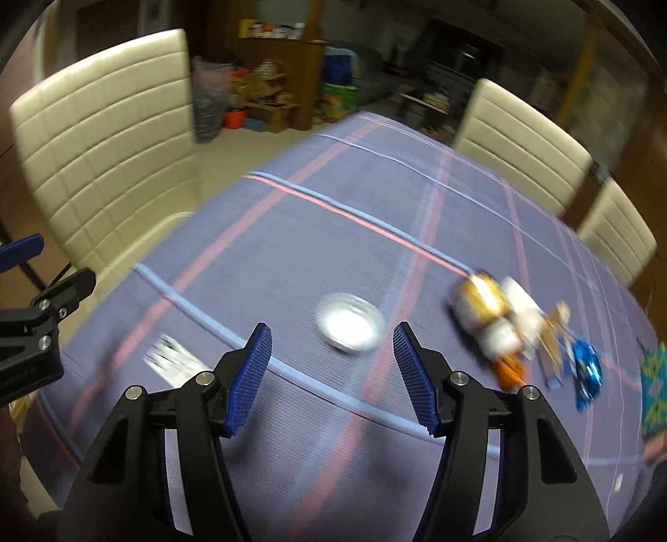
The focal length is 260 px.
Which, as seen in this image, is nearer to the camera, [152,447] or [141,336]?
[152,447]

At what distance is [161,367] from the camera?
135 millimetres

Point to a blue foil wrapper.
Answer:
[586, 369]

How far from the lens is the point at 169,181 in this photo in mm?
490

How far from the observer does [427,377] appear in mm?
77

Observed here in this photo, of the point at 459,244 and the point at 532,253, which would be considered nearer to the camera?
the point at 459,244

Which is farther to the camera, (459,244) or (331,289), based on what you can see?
(459,244)

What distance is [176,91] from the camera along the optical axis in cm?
36.4

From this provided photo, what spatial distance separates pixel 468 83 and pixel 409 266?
630.4 cm

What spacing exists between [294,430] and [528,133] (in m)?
0.782

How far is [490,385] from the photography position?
169mm

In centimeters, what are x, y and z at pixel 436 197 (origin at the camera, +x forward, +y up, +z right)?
(32.4, 9.5, 14.2)

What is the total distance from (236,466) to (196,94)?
91.40 inches

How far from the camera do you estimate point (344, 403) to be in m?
0.148

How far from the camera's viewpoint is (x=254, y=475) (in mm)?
108

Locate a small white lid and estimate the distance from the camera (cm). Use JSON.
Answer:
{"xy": [350, 327], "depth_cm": 17.8}

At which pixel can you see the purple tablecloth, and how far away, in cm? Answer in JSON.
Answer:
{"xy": [292, 250], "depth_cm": 21.8}

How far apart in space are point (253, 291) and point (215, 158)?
185.5cm

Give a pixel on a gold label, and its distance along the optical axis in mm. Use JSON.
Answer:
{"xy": [484, 312], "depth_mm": 169}

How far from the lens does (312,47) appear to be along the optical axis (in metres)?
1.500

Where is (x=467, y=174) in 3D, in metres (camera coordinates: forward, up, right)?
(0.409, 0.172, 0.251)
